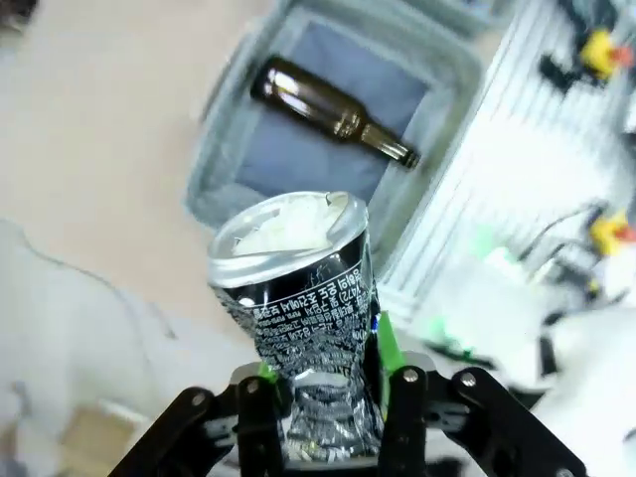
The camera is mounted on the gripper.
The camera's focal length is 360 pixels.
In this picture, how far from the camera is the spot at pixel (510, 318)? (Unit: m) 0.493
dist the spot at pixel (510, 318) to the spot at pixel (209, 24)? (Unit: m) 0.578
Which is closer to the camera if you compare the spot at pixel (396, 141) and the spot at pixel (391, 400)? spot at pixel (391, 400)
